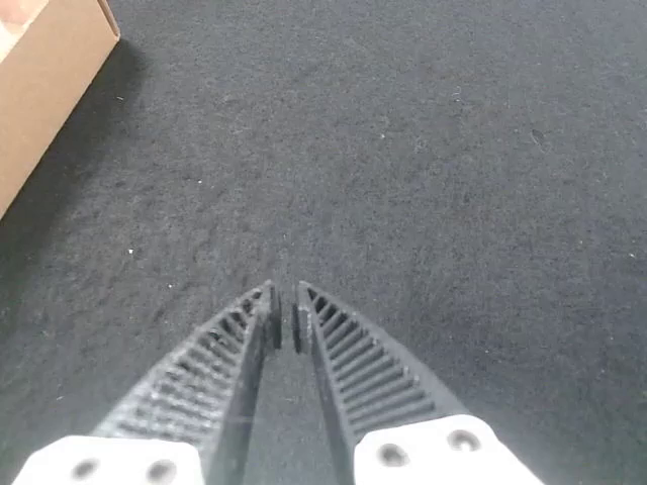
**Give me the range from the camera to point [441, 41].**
25cm

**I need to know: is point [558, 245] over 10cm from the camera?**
Yes

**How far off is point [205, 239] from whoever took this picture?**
20cm

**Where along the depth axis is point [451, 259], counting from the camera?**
20cm

